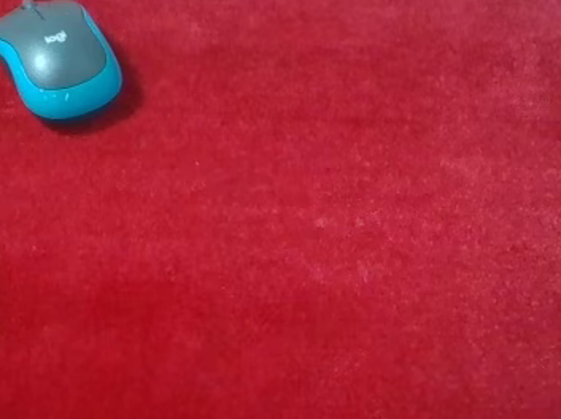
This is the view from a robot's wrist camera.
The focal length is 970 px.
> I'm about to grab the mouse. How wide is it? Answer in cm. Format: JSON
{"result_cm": 4.9}
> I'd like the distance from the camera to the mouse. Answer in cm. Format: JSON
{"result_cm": 45.2}
